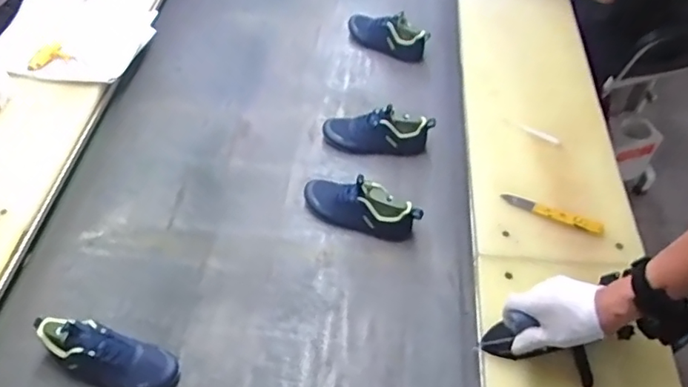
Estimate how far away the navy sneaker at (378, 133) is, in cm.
109.7
